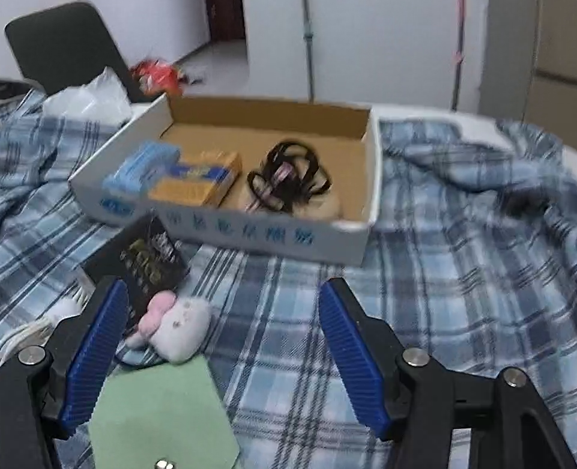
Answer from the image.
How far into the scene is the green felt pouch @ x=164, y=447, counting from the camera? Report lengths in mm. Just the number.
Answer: 149
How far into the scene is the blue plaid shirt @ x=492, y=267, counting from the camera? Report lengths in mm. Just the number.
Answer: 240
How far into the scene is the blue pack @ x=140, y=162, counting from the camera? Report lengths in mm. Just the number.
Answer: 301
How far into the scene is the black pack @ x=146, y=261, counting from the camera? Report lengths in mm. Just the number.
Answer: 209
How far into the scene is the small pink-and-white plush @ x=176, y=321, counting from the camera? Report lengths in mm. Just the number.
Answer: 187
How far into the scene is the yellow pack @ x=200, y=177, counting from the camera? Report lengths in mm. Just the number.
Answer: 299
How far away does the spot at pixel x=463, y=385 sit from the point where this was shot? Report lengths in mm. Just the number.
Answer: 78
